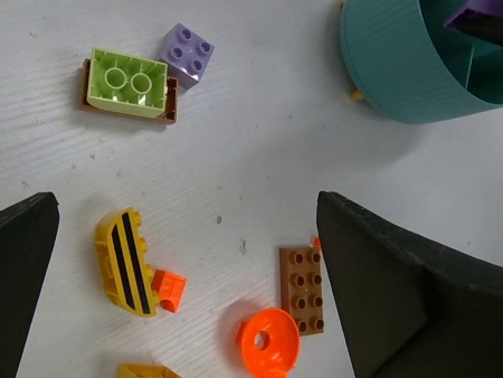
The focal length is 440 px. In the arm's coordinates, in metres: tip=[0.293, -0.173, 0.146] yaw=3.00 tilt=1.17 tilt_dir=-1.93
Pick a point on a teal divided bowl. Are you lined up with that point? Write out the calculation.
Teal divided bowl: pixel (423, 72)
Where the gripper would land if it went straight down: (100, 224)
Error right in the image ≈ 0.220 m
Error up in the image ≈ 0.112 m
Image right, in the arm's axes = (cos(yaw), sin(yaw)) = (cos(3.00), sin(3.00)) = (-0.990, 0.141)
Image up, in the arm's axes = (-sin(yaw), cos(yaw)) = (-0.141, -0.990)
Move = error right * image right + error up * image up = 0.220 * (-0.990, 0.141) + 0.112 * (-0.141, -0.990) = (-0.234, -0.080) m
Goal = tip + move = (0.293, -0.173) + (-0.234, -0.080) = (0.059, -0.253) m
Distance to move = sqrt((-0.234)^2 + (-0.080)^2) = 0.247 m
Lined up (within 0.02 m)? 0.247 >= 0.02, so no
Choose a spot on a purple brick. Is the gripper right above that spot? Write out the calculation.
Purple brick: pixel (187, 53)
Where the gripper would land if it went straight down: (100, 224)
Error right in the image ≈ 0.053 m
Error up in the image ≈ 0.117 m
Image right, in the arm's axes = (cos(yaw), sin(yaw)) = (cos(3.00), sin(3.00)) = (-0.990, 0.141)
Image up, in the arm's axes = (-sin(yaw), cos(yaw)) = (-0.141, -0.990)
Move = error right * image right + error up * image up = 0.053 * (-0.990, 0.141) + 0.117 * (-0.141, -0.990) = (-0.069, -0.108) m
Goal = tip + move = (0.293, -0.173) + (-0.069, -0.108) = (0.224, -0.281) m
Distance to move = sqrt((-0.069)^2 + (-0.108)^2) = 0.128 m
Lined up (within 0.02 m)? 0.128 >= 0.02, so no
